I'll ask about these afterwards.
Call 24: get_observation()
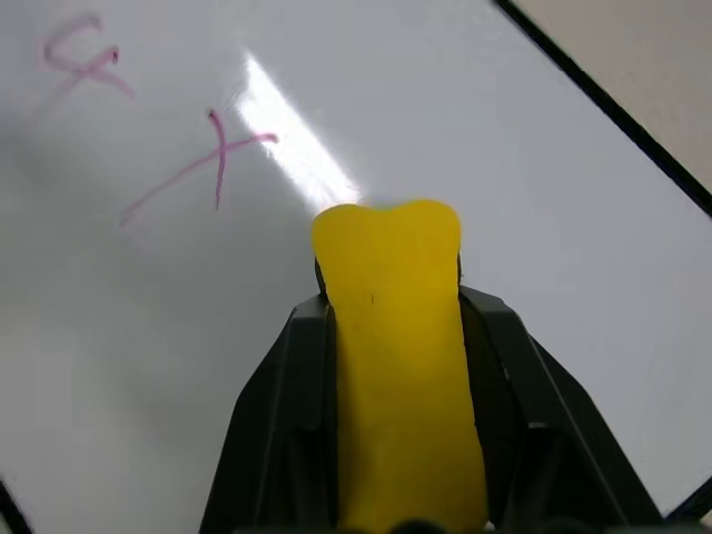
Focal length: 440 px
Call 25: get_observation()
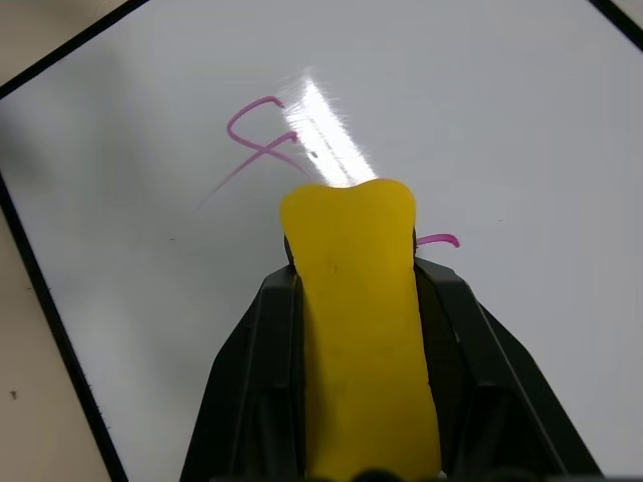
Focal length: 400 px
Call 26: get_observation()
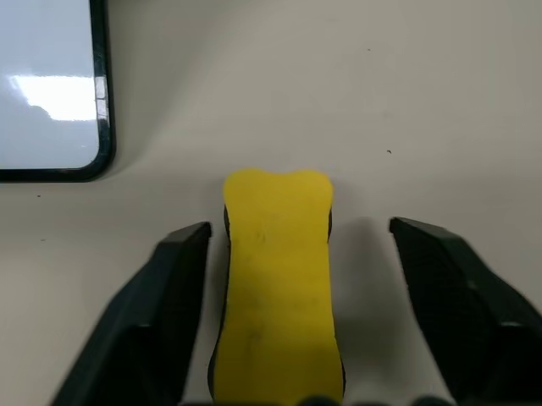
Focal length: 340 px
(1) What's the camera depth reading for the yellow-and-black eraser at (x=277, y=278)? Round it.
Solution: ~9 centimeters
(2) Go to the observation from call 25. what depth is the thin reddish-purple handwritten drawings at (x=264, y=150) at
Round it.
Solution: ~14 centimeters
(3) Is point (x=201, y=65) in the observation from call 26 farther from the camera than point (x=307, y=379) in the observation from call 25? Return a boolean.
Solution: true
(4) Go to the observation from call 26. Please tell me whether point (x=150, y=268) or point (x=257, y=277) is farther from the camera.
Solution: point (x=257, y=277)
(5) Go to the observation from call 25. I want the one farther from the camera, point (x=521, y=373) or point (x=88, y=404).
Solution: point (x=88, y=404)
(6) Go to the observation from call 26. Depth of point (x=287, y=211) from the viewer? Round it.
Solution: ~10 centimeters
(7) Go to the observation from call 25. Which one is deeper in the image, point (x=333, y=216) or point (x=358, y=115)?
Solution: point (x=358, y=115)
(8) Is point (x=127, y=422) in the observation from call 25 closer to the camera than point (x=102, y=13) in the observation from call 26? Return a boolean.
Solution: false
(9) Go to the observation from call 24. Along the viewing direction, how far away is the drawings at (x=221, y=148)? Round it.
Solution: ~13 centimeters
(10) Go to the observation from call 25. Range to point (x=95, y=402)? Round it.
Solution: ~14 centimeters
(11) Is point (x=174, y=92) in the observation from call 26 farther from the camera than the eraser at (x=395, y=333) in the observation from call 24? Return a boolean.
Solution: true
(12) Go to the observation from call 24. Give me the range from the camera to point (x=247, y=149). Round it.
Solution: ~13 centimeters
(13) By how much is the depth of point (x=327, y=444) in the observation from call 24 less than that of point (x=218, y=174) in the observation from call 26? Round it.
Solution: 5 centimeters
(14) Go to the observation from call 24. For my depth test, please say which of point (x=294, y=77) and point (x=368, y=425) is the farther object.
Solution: point (x=294, y=77)
